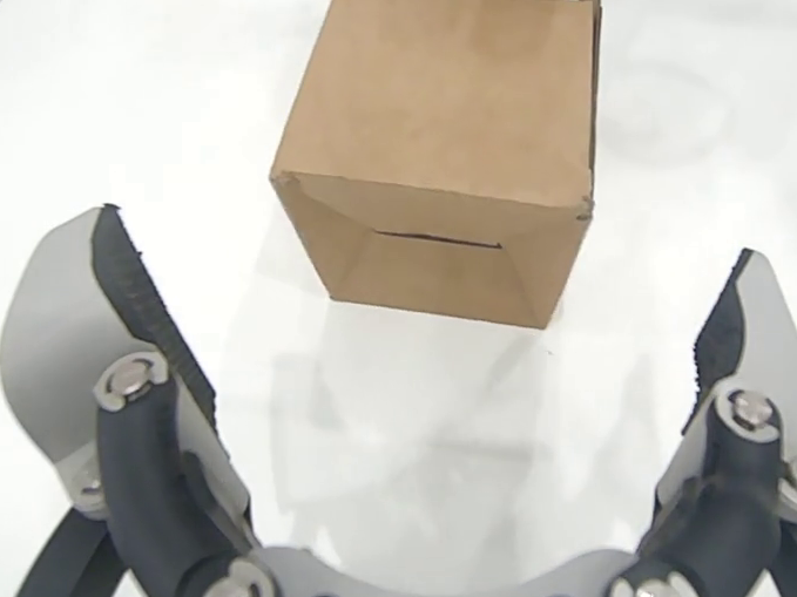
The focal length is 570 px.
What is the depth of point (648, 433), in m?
0.186
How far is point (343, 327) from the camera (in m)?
0.204
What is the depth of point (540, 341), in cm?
20.2
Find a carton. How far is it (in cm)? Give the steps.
Location: (432, 167)
Endpoints: (287, 120), (594, 147)
Span in the image = √((594 - 287)² + (147 - 120)²) = 308 px
Physical span ≈ 8.0 cm
Depth = focal length × physical span / span in the image = 570 × 8.0 / 308 = 14.8 cm
